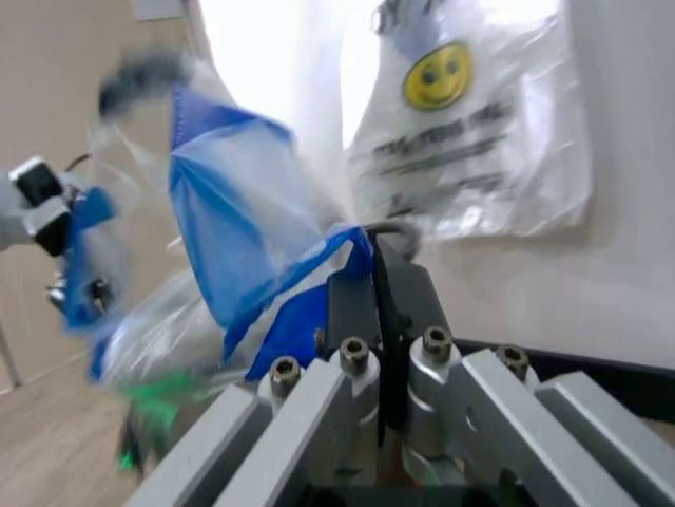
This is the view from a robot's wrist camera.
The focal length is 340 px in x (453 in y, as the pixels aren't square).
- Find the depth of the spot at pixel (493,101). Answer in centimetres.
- 40.7 centimetres
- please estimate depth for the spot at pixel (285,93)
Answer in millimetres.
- 813 millimetres
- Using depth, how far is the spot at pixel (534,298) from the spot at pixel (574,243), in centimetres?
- 8.0 centimetres
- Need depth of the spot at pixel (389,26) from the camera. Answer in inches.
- 19.2 inches
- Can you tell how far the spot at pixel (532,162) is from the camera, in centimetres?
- 37.2 centimetres
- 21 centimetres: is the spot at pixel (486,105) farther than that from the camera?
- yes
